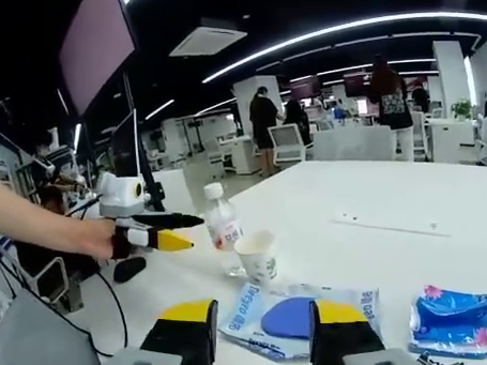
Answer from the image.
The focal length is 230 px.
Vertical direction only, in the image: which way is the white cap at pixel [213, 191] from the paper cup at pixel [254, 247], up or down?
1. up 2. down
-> 1
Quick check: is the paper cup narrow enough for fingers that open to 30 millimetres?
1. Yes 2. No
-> 2
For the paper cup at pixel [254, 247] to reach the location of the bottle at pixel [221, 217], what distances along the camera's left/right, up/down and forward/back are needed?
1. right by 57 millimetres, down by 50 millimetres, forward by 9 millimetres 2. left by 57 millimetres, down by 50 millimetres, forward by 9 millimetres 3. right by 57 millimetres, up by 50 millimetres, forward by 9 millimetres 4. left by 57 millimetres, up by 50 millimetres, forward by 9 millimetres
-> 4
